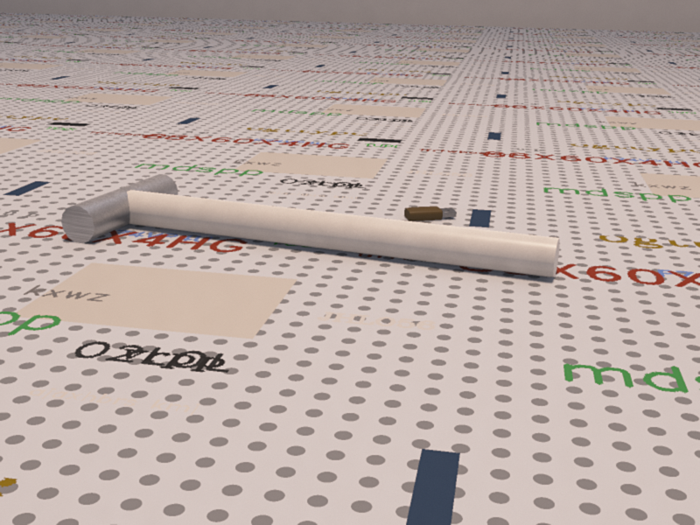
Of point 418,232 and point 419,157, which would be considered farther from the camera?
point 419,157

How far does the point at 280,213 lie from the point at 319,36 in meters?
2.29

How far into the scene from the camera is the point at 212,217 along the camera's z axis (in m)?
0.60

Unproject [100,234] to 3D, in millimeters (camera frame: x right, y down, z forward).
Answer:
(-174, -20, 600)

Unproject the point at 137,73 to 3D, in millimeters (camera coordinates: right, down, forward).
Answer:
(-398, -354, 1619)

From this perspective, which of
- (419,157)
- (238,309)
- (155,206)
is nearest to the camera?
(238,309)

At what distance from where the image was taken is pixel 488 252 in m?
0.54

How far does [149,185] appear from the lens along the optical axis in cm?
65.7

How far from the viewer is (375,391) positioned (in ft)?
1.28

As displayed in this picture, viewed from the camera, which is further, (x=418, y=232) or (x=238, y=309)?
(x=418, y=232)

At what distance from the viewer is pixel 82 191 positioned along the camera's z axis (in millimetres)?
738

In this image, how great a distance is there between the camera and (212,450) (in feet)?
1.11

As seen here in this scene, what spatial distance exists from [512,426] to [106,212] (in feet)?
1.16

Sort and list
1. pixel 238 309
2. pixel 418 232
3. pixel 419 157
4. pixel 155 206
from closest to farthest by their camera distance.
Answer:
pixel 238 309
pixel 418 232
pixel 155 206
pixel 419 157

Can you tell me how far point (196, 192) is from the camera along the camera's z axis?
2.436 ft

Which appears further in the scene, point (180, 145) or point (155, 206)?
point (180, 145)

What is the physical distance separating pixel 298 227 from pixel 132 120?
595 millimetres

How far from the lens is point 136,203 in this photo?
624mm

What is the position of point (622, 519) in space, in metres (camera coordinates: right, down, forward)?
(0.095, 0.089, 0.300)

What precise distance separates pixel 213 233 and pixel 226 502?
32.8cm

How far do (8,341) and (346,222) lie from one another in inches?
9.02

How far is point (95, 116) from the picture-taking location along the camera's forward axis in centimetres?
112.4

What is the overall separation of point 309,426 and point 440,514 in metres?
0.08
